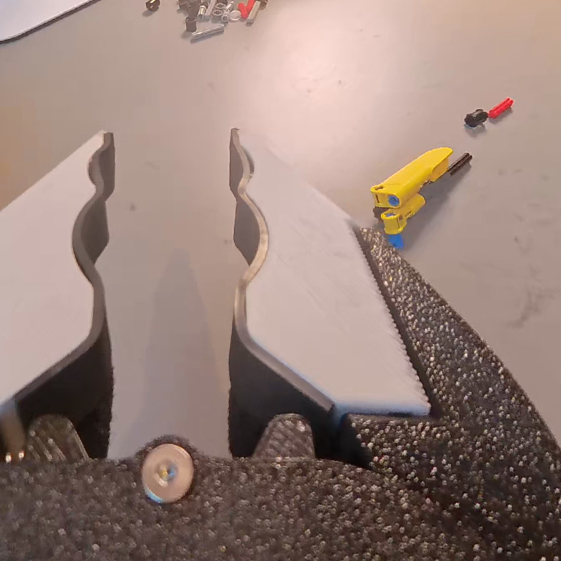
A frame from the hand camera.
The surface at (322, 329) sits 8.1 centimeters from the camera.
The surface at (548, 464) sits 7.2 centimeters from the camera.
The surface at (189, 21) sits 27.4 centimeters from the camera.
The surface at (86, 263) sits 8.3 centimeters from the camera.
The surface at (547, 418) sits 19.2 centimeters from the camera.
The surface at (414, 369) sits 7.8 centimeters from the camera.
